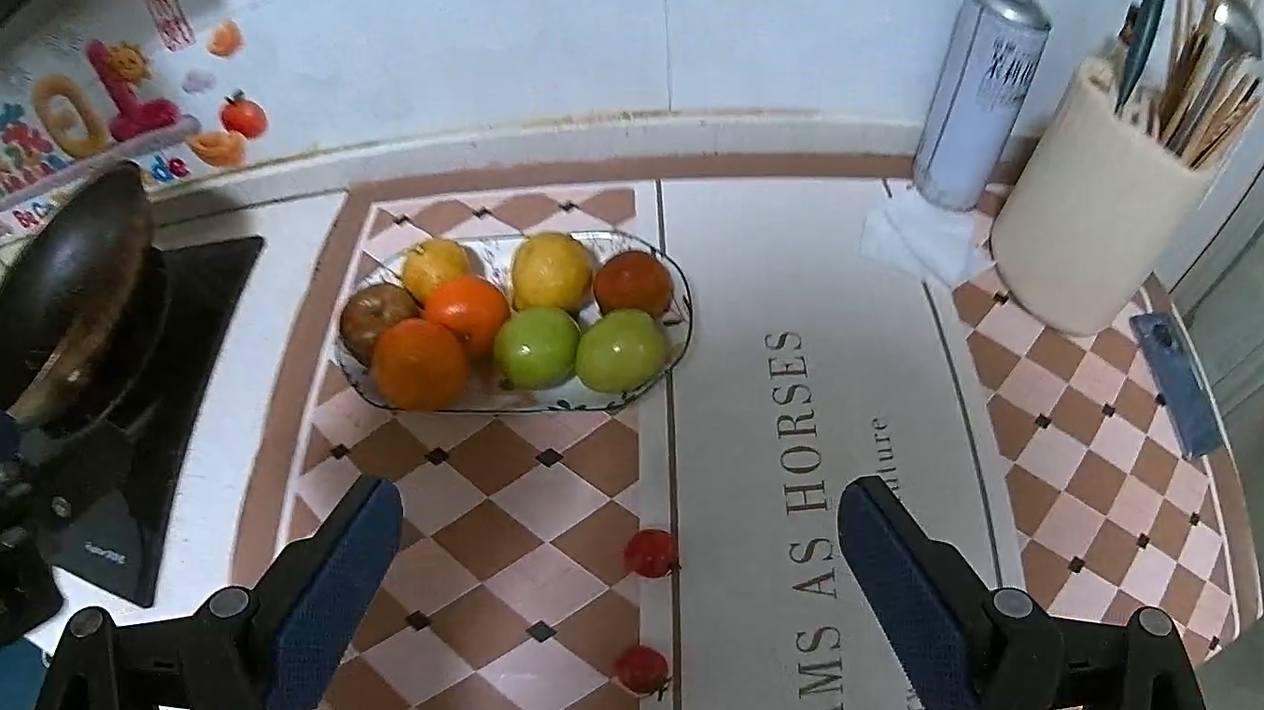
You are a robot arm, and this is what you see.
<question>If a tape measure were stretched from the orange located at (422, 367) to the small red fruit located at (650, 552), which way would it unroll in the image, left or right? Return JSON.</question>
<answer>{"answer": "right"}</answer>
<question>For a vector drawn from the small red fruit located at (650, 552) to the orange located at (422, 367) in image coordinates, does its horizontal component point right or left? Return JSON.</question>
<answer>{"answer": "left"}</answer>
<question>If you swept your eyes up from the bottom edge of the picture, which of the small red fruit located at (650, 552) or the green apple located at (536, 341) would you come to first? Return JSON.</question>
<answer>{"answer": "the small red fruit"}</answer>
